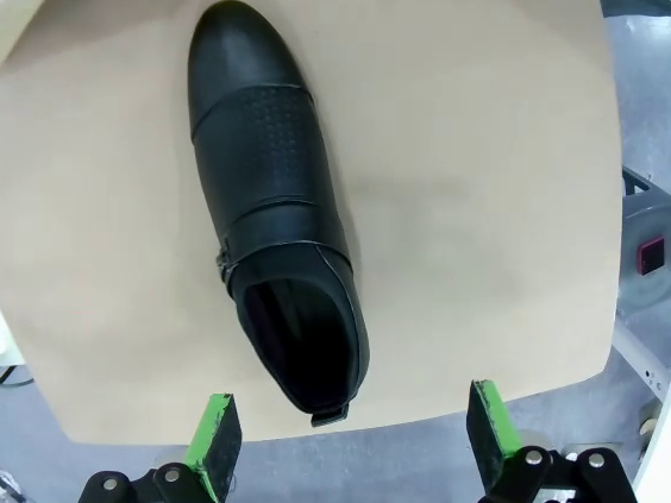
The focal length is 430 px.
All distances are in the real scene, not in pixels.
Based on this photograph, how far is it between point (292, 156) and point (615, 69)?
50.89 inches

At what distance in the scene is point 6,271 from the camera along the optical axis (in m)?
0.33

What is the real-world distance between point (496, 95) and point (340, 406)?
233 mm

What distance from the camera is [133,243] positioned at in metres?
0.32

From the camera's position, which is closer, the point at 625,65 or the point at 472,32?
the point at 472,32

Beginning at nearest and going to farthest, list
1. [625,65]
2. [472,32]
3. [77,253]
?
[472,32]
[77,253]
[625,65]

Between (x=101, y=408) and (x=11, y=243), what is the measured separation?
0.20 m

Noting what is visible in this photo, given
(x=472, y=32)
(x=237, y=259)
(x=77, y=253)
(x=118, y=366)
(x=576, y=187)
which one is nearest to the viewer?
(x=237, y=259)

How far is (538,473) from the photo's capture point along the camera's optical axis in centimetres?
8.1

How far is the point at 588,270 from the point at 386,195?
0.19 meters

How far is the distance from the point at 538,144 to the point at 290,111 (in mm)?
182

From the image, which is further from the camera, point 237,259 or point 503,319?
point 503,319

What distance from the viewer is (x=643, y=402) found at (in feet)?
4.84

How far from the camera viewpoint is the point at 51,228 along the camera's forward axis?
1.043 ft

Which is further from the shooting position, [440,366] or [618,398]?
[618,398]

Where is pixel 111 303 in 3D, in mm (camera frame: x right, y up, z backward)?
(-197, -45, -341)

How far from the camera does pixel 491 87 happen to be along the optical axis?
275mm

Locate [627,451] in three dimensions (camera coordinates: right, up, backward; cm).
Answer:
(143.7, -95.6, -159.1)

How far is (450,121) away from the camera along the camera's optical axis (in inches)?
11.21

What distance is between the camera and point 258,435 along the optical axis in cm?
38.7

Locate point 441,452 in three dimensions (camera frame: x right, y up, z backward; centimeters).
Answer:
(43.3, -80.1, -156.2)

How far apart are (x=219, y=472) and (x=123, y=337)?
0.29 meters

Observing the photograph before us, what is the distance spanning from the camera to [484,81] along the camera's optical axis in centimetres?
27.4
